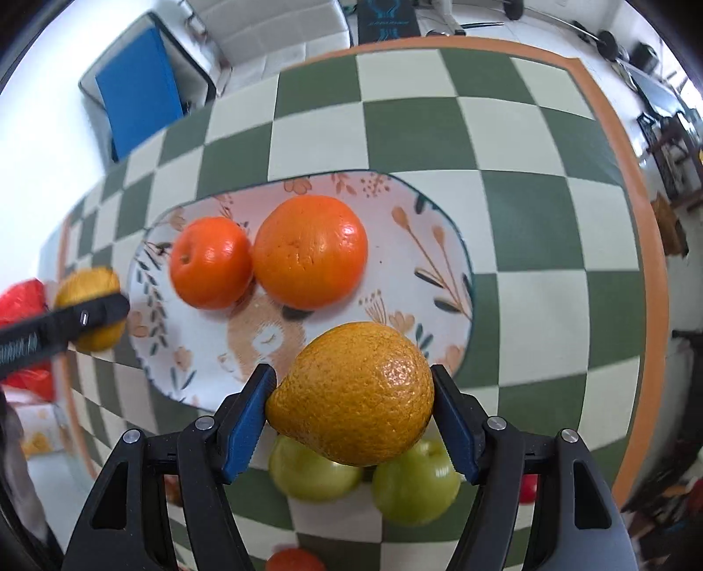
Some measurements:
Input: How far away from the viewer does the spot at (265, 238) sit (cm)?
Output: 13.2
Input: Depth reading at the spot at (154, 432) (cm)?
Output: 21.4
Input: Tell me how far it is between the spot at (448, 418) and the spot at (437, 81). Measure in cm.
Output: 24.6
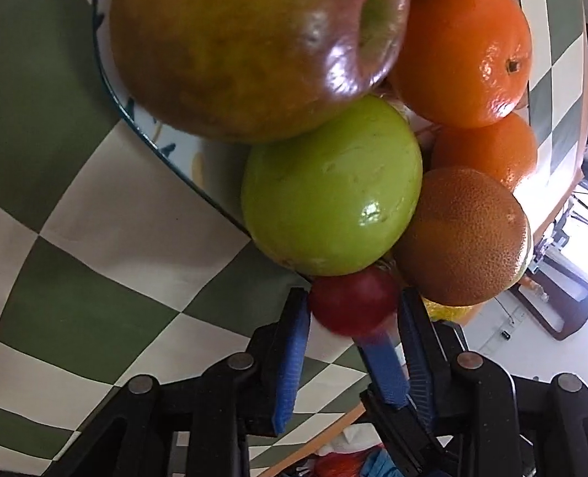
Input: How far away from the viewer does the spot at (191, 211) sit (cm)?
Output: 12.3
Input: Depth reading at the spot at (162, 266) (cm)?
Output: 13.1
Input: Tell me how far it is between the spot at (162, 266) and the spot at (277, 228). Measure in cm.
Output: 6.0
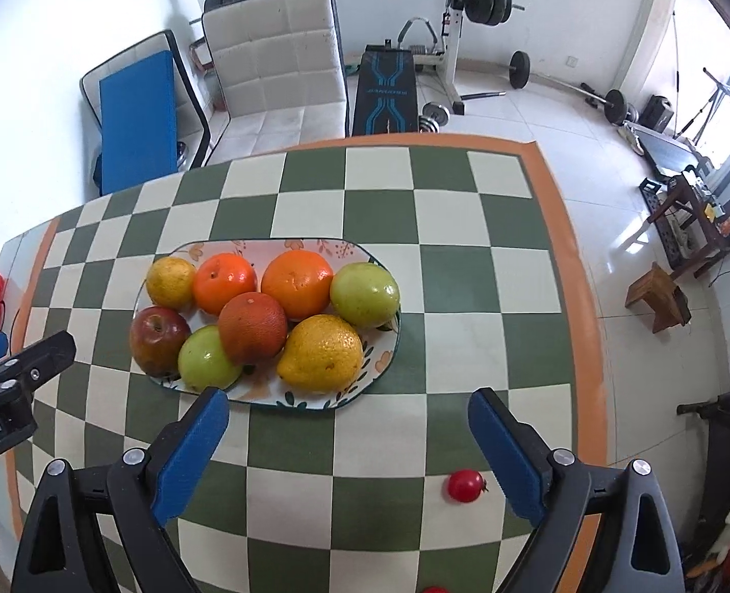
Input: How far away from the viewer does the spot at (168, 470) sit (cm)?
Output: 6.3
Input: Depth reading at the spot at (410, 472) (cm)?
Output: 23.9
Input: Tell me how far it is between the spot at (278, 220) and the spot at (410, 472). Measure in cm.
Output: 29.1
